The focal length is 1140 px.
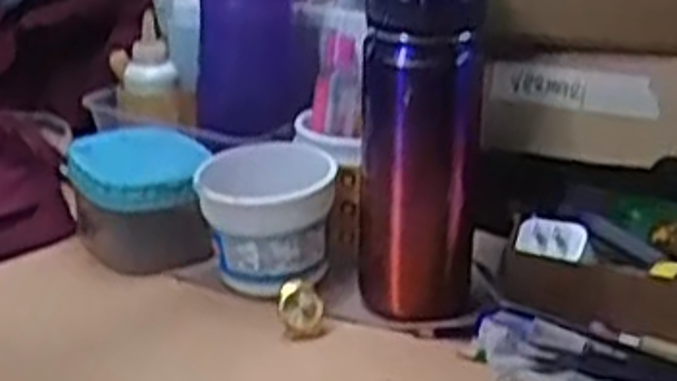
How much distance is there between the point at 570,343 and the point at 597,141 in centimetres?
12.7

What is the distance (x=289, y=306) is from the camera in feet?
2.328

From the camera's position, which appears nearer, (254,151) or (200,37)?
(254,151)

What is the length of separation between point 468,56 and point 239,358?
22.6 centimetres

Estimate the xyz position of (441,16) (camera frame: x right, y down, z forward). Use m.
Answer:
(0.058, -0.098, 0.652)

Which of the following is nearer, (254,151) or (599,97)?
(599,97)

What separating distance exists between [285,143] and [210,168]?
6.2cm

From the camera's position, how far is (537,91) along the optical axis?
29.11 inches

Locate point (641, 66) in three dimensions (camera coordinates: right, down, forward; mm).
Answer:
(175, -72, 675)

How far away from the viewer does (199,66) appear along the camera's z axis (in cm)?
86.6

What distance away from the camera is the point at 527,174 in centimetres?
74.0

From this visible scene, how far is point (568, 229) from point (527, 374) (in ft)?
0.301

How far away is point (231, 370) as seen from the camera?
68.3cm

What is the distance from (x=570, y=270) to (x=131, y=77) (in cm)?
39.2

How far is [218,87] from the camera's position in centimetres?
86.0

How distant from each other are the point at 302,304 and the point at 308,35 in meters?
0.252

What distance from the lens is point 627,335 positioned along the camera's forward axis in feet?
2.260

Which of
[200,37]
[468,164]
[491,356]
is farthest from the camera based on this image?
[200,37]

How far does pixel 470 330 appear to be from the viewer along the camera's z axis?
0.702 m

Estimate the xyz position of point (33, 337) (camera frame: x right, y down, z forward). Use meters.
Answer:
(-0.195, 0.094, 0.720)

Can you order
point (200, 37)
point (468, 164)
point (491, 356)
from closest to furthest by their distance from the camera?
point (491, 356) < point (468, 164) < point (200, 37)

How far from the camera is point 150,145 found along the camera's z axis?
2.702 ft

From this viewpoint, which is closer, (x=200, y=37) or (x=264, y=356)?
(x=264, y=356)
